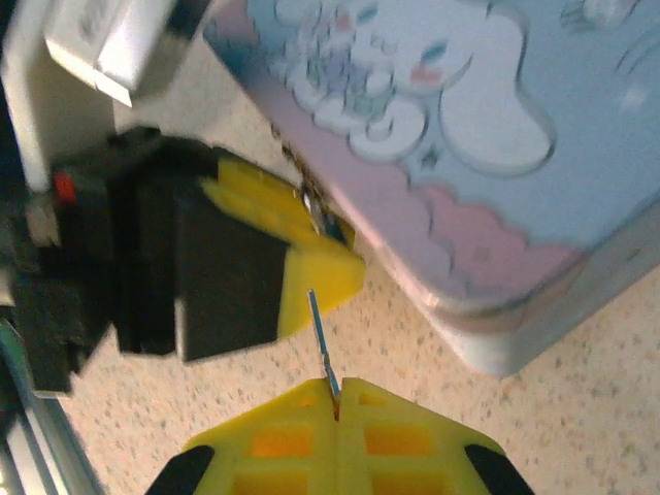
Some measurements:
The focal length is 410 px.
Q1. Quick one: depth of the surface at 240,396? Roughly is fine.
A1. In this image, the depth of the surface at 240,396 is roughly 23 cm.

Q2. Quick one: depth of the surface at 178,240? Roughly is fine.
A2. In this image, the depth of the surface at 178,240 is roughly 12 cm.

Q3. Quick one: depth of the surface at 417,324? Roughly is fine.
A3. In this image, the depth of the surface at 417,324 is roughly 19 cm.

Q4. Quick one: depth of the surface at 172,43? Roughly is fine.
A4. In this image, the depth of the surface at 172,43 is roughly 11 cm.

